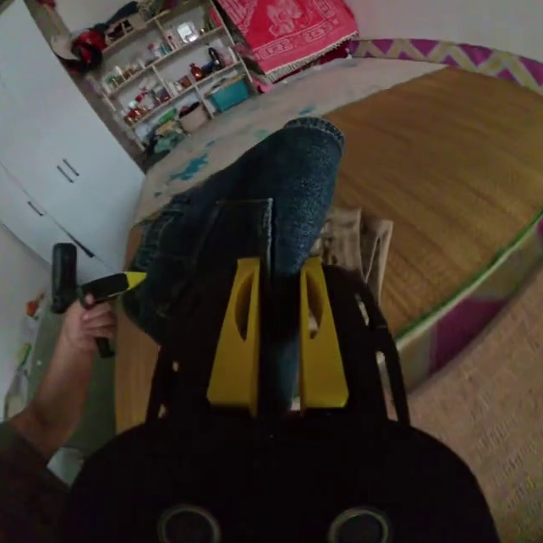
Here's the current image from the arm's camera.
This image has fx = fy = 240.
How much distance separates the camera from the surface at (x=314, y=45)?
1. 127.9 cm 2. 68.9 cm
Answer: 1. 127.9 cm
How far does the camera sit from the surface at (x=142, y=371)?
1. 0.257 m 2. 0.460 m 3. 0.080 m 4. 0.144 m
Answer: 2. 0.460 m
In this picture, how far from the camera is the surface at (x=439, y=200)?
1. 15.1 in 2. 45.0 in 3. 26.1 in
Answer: 1. 15.1 in
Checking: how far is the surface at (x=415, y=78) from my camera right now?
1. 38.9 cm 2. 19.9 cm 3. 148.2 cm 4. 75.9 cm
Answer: 4. 75.9 cm
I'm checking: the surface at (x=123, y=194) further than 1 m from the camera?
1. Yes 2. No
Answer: 1. Yes
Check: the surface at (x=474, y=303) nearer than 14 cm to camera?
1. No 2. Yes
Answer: 1. No
